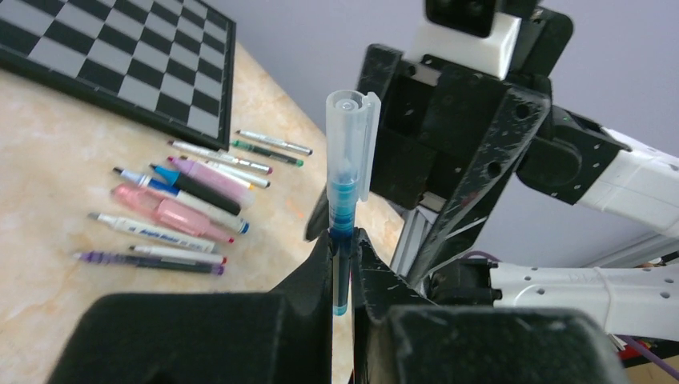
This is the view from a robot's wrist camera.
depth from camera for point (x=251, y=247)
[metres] 0.385 metres.
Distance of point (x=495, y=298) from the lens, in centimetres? I'd say 35.8 centimetres.
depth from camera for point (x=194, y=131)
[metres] That's 0.394 metres.
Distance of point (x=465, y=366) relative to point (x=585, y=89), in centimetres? Best guess: 63.8 centimetres.
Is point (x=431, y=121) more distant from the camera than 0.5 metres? No.
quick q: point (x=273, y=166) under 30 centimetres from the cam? No.
